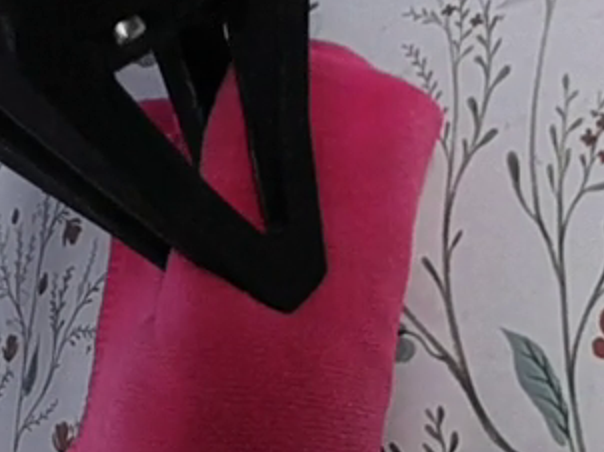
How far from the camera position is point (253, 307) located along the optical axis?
0.128 meters

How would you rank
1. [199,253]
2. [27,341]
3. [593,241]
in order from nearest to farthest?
[199,253] → [593,241] → [27,341]

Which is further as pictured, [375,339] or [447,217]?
[447,217]

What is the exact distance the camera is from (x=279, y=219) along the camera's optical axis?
13.3 cm

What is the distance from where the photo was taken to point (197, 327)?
0.403ft

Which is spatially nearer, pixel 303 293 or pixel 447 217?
pixel 303 293

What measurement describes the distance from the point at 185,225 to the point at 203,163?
2.3 centimetres

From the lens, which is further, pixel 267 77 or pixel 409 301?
pixel 409 301

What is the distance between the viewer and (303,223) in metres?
0.133

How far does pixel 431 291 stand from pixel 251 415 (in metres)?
0.061

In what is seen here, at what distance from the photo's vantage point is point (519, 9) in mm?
170

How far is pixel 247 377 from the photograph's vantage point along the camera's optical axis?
123mm

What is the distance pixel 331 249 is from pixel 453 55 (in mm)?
73

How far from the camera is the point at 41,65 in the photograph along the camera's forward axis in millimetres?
92

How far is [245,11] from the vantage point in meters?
0.126

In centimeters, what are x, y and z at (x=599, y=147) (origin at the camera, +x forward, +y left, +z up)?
(14.8, -6.9, 1.9)

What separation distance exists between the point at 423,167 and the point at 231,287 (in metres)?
0.058

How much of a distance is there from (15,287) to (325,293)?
0.590ft

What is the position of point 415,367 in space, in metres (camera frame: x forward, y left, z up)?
(0.159, -0.027, -0.034)

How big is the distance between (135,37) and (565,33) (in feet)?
0.363

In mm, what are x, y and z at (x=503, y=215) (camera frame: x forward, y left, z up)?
(157, -48, 3)

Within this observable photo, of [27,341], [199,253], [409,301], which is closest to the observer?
[199,253]

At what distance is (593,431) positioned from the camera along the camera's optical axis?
0.429 feet
